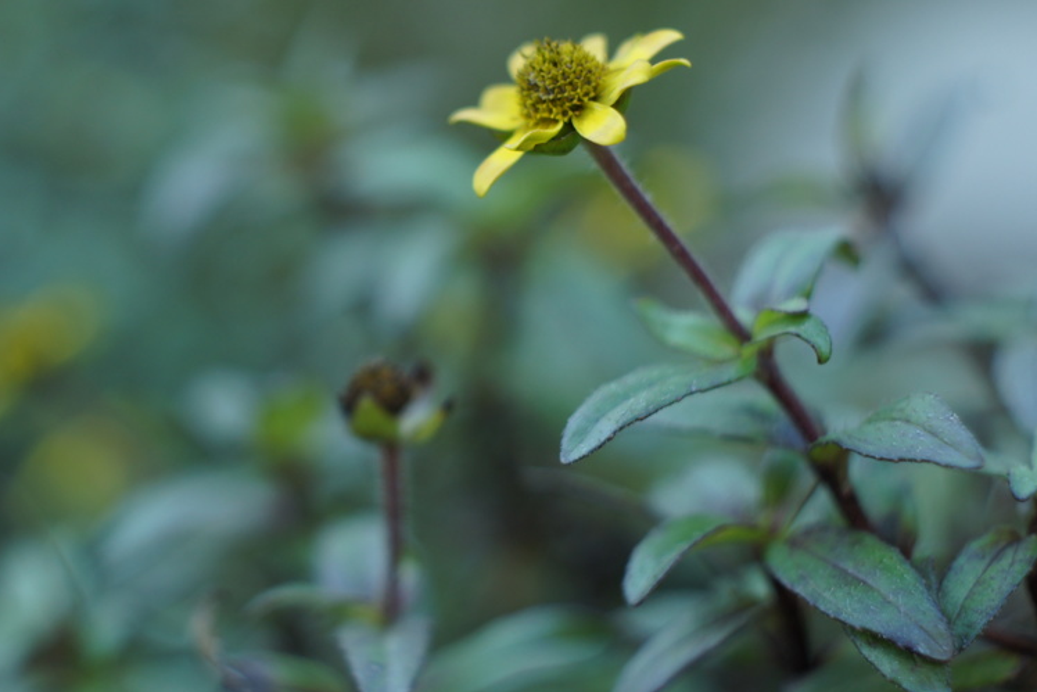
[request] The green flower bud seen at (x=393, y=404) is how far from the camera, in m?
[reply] 0.146 m.
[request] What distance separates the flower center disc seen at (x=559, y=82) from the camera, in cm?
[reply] I'd say 13.5 cm.
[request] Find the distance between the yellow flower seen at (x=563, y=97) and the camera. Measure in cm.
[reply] Looks like 13.4 cm.
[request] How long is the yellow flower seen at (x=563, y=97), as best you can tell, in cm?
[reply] I'd say 2.1 cm.
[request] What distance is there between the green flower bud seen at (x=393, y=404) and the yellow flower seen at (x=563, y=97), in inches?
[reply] approx 1.3 in
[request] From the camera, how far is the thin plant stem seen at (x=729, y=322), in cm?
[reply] About 13.4 cm from the camera.
